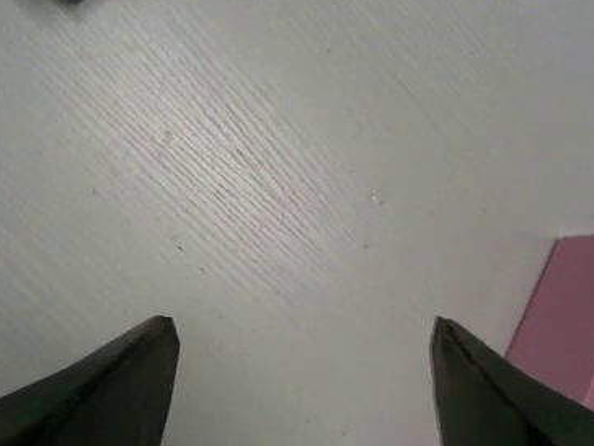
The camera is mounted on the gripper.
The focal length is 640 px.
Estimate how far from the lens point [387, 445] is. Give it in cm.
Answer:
About 31.6 cm.
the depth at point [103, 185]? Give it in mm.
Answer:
About 292 mm.
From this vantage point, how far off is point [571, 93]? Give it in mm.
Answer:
About 354 mm.
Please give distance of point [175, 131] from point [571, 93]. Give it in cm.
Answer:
About 21.9 cm.
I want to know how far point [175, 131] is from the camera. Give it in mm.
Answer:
About 301 mm.
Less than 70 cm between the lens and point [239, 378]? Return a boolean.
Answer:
True
